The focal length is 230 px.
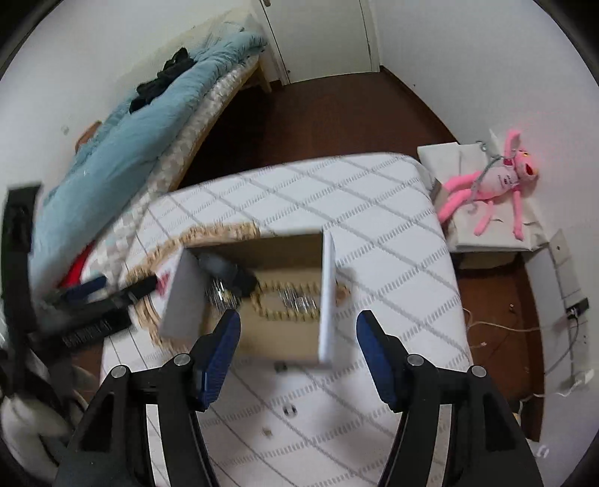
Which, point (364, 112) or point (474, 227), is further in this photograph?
point (364, 112)

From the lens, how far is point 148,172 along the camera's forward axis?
50.8cm

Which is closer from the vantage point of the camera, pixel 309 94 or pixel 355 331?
pixel 355 331

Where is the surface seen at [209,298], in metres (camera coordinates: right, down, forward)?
(-0.117, 0.059, 0.288)

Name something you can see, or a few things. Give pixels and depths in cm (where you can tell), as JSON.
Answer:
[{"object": "pink plush toy", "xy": [493, 187]}, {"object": "box", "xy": [327, 296], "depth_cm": 18.3}]

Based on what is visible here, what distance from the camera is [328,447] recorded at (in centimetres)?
17.2

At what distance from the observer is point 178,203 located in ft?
1.382

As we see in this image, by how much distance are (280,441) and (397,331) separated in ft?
0.565

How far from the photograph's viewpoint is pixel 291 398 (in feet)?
0.683

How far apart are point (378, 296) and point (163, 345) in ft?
0.971

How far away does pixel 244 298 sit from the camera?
0.277 m

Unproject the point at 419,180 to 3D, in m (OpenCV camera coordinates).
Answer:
(0.185, -0.111, 0.301)

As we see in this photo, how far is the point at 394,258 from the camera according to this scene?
25.5 cm

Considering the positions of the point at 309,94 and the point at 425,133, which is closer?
the point at 425,133

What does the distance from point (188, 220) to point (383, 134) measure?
107.7 centimetres

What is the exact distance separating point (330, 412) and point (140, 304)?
33.3 cm

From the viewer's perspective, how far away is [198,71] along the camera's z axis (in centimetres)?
75.4

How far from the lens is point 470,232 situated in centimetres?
47.2
